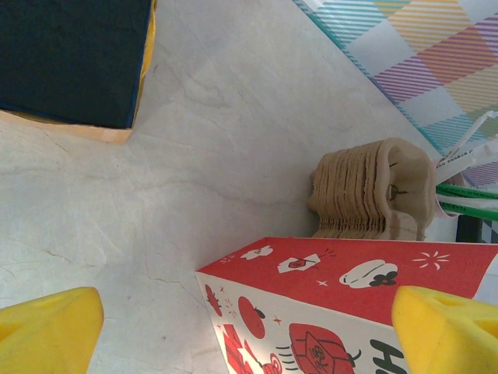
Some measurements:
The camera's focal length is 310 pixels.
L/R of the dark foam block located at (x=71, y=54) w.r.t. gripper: left
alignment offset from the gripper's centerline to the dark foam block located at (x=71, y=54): left by 16.1 cm, up by 6.1 cm
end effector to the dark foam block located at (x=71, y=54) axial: 24.0 cm
